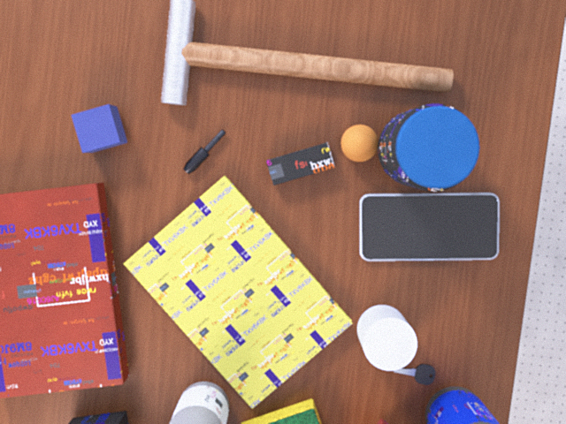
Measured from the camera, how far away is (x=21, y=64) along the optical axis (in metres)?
0.875

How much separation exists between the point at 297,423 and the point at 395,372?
125mm

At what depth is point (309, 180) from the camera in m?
0.883

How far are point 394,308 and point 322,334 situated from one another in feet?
0.284

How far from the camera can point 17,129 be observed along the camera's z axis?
88.0 centimetres

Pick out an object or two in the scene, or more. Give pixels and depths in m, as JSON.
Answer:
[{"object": "cylinder", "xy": [386, 337], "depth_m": 0.824}, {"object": "phone", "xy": [429, 226], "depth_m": 0.878}]

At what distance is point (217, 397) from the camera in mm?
865

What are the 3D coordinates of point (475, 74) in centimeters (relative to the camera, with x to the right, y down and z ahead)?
(21.0, -15.0, 87.5)

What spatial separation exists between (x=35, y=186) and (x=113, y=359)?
0.687ft

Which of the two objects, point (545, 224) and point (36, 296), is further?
point (545, 224)

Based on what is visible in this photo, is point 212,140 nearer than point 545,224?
Yes

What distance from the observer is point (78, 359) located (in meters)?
0.863

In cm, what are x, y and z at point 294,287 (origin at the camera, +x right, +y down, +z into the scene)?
(1.2, 8.3, 87.5)

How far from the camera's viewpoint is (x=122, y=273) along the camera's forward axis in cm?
89.1

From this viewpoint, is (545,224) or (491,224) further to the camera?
(545,224)

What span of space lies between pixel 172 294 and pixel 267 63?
27.1cm

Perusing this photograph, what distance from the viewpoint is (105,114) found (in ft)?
2.748

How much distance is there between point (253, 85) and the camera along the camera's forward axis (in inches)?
34.48
